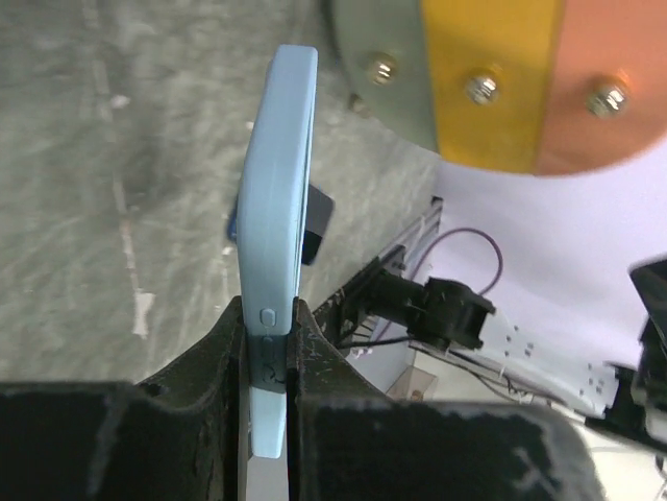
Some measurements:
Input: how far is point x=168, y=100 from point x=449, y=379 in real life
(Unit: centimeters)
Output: 95.5 cm
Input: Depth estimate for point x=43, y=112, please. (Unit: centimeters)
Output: 19.3 cm
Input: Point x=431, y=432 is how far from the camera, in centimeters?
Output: 3.4 cm
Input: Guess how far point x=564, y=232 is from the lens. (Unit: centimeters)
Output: 76.7 cm
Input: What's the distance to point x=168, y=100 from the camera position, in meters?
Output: 0.253 m
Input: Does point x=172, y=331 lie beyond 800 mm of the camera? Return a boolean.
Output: False
